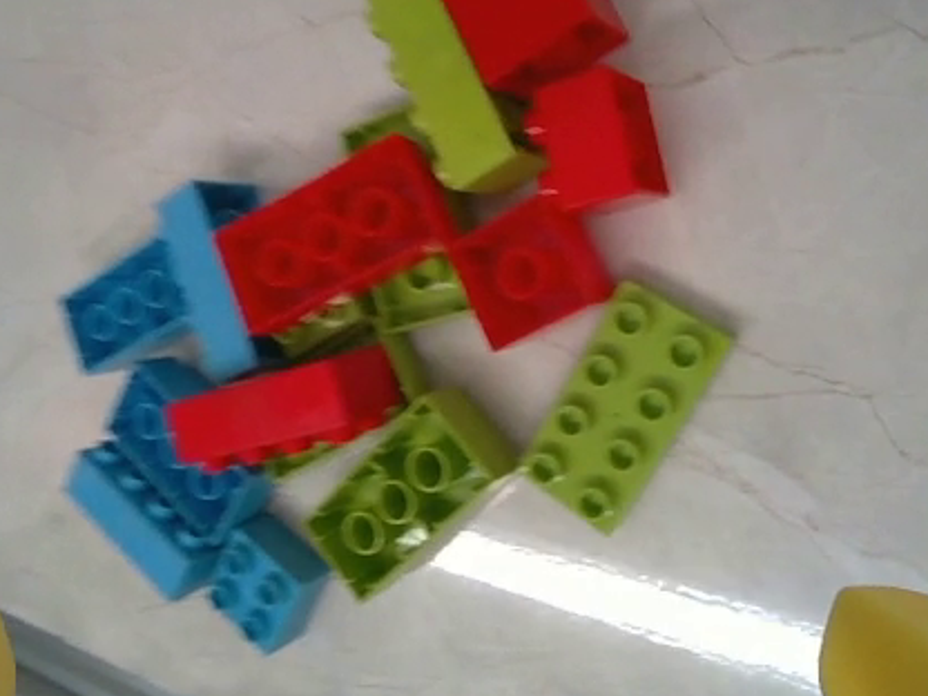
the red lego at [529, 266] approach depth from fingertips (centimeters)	14
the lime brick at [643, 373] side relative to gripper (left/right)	right
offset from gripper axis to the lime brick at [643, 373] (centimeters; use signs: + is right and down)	(6, 4)
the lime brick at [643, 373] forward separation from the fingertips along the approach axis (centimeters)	13
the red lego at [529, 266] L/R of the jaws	right
